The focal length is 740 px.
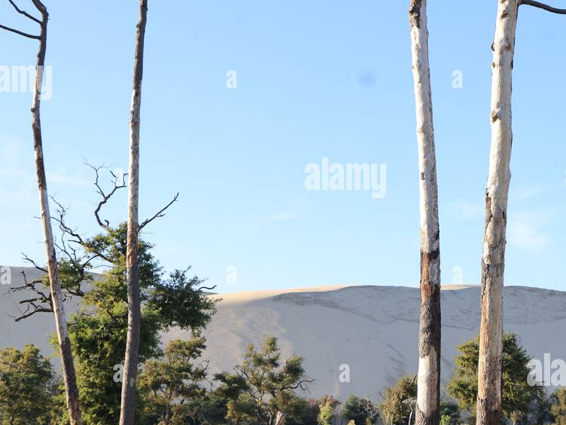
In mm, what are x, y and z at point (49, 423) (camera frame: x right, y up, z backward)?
(-10629, -9625, -34856)

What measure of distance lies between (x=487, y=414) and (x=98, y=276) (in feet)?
70.7

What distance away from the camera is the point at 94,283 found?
25.7 m

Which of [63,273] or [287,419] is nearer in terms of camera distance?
[63,273]

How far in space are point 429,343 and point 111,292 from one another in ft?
49.8

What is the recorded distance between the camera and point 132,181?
18.5 meters

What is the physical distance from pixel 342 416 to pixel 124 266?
99.8 feet

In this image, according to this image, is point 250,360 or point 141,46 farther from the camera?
point 250,360

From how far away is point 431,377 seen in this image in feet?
39.8

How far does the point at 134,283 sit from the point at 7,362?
734 inches

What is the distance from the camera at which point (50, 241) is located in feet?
62.0

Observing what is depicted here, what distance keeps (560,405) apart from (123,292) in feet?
117

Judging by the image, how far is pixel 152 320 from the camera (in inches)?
1017

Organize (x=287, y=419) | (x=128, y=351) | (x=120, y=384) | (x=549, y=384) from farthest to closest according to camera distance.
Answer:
(x=549, y=384) > (x=287, y=419) > (x=120, y=384) > (x=128, y=351)

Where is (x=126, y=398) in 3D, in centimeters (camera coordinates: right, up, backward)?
(-363, -434, -1768)

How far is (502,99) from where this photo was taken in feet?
40.5

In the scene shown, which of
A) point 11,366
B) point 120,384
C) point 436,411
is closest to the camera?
point 436,411

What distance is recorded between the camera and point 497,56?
41.3 feet

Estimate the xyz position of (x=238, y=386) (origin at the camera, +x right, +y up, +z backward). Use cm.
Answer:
(-230, -926, -3964)

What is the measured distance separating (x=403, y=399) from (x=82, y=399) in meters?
15.8

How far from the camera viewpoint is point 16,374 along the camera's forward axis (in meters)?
33.0

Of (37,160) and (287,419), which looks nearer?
(37,160)

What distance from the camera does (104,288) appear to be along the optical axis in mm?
25149
